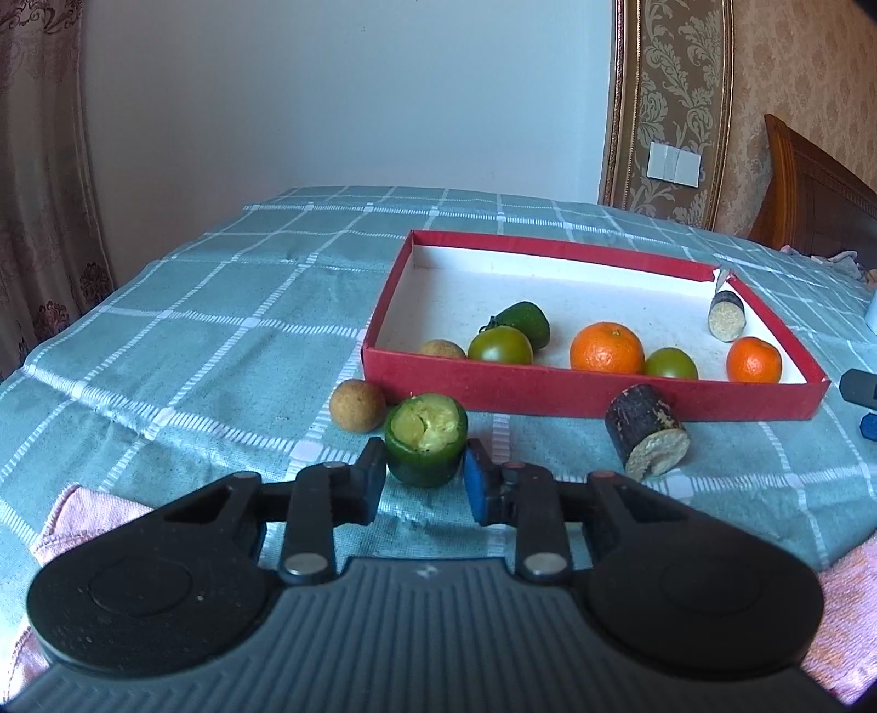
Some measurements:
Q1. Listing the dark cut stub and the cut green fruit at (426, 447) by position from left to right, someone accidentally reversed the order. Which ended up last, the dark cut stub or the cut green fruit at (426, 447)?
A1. the cut green fruit

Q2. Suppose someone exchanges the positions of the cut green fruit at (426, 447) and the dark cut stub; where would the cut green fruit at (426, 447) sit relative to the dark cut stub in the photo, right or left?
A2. right

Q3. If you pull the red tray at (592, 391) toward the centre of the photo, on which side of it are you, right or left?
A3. left

